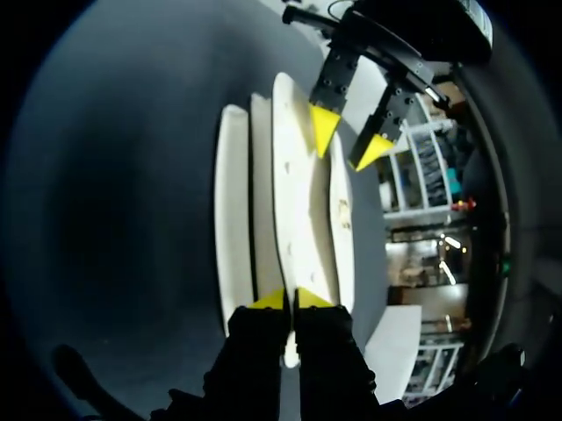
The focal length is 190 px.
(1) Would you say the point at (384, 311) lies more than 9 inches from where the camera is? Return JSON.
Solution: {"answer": true}
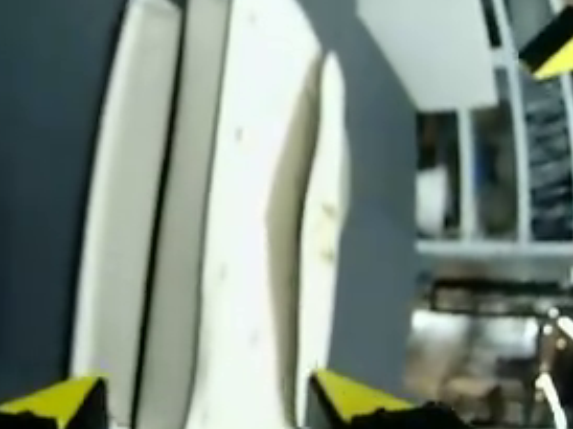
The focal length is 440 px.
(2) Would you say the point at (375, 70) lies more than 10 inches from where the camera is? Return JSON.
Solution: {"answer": true}
